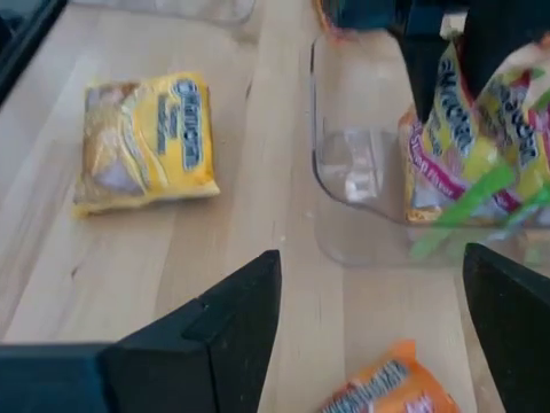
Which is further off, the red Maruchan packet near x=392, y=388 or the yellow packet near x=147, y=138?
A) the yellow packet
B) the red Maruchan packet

A) the yellow packet

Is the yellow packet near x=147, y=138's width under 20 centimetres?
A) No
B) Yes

B) Yes

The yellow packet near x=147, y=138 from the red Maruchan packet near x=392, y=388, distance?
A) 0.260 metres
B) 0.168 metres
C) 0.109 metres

A) 0.260 metres

